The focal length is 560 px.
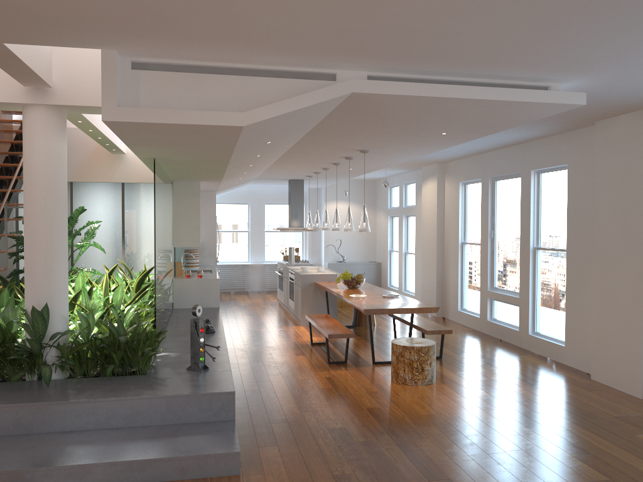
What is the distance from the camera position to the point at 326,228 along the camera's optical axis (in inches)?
347

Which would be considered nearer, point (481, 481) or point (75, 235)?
point (481, 481)

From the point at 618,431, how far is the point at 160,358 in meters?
3.94

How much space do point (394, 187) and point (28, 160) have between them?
29.7ft

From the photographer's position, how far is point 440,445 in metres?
4.11

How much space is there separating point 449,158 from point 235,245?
20.9 ft

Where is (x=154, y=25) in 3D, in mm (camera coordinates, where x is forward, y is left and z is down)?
(3030, 911, -1174)

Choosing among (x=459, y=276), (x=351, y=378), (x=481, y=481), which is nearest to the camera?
(x=481, y=481)

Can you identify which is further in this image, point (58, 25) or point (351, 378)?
point (351, 378)

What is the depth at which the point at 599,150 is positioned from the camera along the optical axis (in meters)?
5.75

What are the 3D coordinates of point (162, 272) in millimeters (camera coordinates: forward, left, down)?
(6325, 1801, 353)

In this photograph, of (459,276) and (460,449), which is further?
(459,276)

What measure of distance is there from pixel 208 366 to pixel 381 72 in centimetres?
288

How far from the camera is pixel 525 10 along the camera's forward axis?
9.23 feet

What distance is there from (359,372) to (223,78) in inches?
144

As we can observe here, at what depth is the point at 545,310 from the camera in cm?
700

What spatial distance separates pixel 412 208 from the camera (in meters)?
11.3

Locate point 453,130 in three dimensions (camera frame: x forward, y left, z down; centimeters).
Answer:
(532, -126, -105)

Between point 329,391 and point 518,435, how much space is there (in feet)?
6.02

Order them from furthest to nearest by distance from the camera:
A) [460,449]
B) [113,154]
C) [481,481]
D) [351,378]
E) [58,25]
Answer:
[113,154] → [351,378] → [460,449] → [481,481] → [58,25]

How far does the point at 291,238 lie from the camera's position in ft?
45.5

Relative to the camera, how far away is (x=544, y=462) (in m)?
3.82

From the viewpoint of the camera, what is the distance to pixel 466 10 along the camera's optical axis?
2.81 meters
